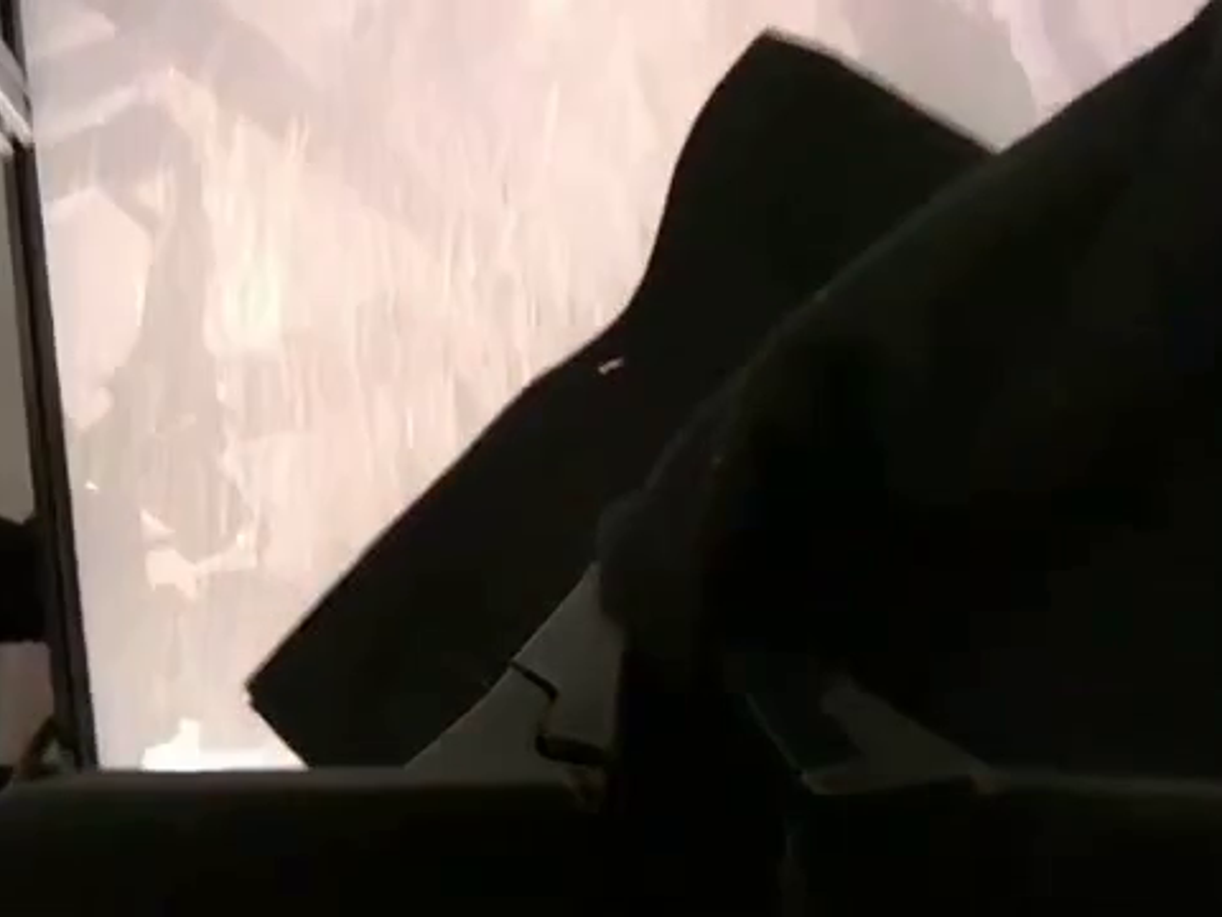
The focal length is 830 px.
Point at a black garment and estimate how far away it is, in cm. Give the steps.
Pixel: (813, 156)
Edge pixels: (281, 729), (879, 89)
Apparent size = √((879 - 281)² + (729 - 89)²) = 876 px
Actual size ≈ 23.3 cm
Depth = focal length × actual size / apparent size = 830 × 23.3 / 876 = 22.1 cm
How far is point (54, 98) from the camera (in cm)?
31.7
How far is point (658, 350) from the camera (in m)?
0.212
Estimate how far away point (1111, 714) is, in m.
0.161
